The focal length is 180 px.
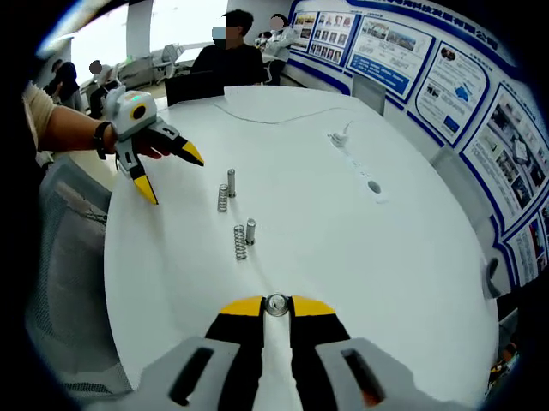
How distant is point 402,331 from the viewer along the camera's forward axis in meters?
0.210

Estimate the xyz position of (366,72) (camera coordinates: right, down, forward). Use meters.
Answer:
(1.213, -1.900, 1.693)

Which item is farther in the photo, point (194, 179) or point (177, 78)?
point (177, 78)

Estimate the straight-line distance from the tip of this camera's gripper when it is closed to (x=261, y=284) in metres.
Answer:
0.119

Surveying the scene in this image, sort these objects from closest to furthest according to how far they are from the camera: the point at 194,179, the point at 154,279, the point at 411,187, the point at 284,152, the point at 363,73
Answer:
1. the point at 154,279
2. the point at 194,179
3. the point at 284,152
4. the point at 411,187
5. the point at 363,73

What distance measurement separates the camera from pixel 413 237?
1.103ft

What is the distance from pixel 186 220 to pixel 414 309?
0.450 meters

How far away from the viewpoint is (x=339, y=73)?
6.998 ft

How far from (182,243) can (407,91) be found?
2.409 m

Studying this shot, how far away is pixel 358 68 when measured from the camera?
1780 mm

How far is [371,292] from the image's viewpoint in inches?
9.83

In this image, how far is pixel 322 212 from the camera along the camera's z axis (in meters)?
0.326

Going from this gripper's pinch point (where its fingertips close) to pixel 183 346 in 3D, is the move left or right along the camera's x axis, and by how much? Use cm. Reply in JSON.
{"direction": "left", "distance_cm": 3.8}

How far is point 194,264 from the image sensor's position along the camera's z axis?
232 millimetres

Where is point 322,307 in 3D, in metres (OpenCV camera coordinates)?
(0.024, 0.051, 0.084)

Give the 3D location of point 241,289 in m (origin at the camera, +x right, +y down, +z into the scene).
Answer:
(-0.049, 0.106, 0.225)

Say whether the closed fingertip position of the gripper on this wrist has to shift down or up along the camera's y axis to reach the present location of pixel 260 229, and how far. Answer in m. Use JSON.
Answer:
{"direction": "up", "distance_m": 0.034}

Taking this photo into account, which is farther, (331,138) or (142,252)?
(331,138)

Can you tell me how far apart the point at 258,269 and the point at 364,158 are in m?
0.427

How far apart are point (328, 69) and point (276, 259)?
10.866 ft

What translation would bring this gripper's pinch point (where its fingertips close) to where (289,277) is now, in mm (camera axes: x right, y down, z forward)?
(13, 34, 122)

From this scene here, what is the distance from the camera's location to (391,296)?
0.816 feet

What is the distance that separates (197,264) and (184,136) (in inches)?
13.23

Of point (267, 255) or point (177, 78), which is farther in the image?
point (177, 78)

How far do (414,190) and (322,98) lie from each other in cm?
58.9

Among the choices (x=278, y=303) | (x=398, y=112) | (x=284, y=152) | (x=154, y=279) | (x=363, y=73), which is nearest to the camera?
(x=278, y=303)

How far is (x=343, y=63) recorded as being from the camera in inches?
77.21
